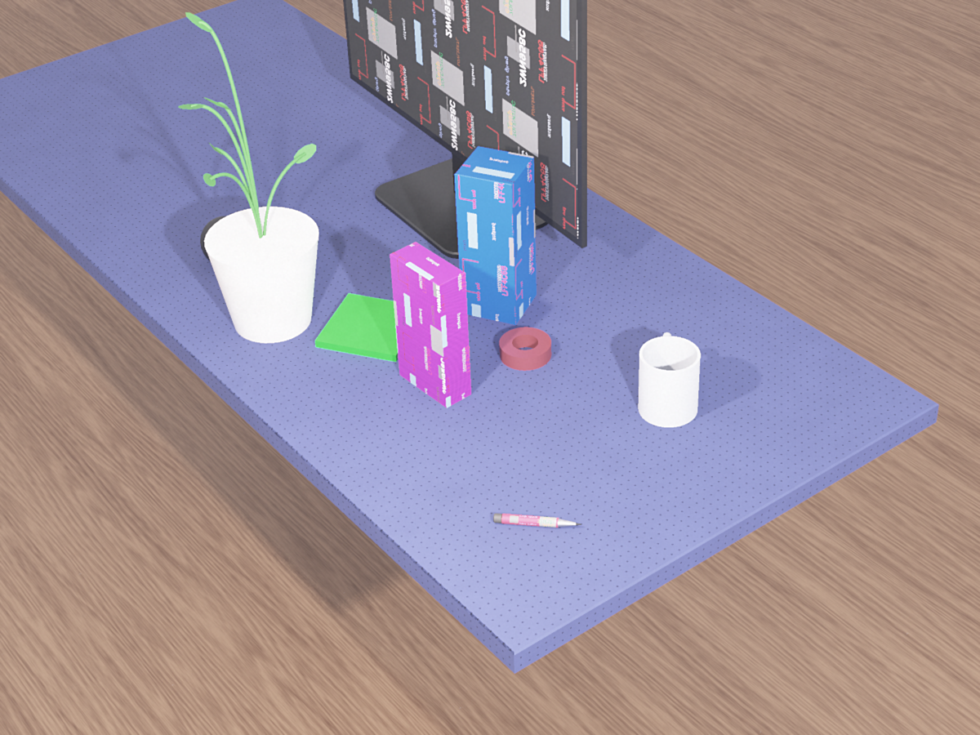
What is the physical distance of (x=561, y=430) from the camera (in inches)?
78.52

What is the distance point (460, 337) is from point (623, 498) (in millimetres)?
272

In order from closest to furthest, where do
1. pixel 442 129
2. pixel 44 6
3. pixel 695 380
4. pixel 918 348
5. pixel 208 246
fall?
pixel 695 380
pixel 208 246
pixel 442 129
pixel 918 348
pixel 44 6

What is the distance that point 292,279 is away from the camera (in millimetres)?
2092

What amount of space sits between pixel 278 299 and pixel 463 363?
0.254 meters

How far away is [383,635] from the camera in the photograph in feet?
9.029

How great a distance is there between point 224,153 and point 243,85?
666 millimetres

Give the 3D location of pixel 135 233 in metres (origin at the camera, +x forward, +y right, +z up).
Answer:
(2.366, -0.486, 0.184)

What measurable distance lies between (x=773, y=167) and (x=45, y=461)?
1.734 m

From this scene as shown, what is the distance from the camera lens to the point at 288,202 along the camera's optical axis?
2.416 m

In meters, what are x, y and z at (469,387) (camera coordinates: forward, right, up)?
(2.045, -0.025, -0.024)

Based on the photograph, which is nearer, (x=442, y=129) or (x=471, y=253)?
(x=471, y=253)

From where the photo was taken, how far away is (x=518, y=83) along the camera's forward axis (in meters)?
2.129

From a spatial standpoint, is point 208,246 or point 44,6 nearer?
point 208,246

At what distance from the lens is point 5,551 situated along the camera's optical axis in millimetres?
2939

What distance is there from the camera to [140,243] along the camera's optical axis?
234.4cm

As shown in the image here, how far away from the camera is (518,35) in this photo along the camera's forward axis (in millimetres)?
2085

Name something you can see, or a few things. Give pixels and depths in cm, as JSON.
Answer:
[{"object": "box", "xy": [496, 233], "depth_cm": 209.0}]
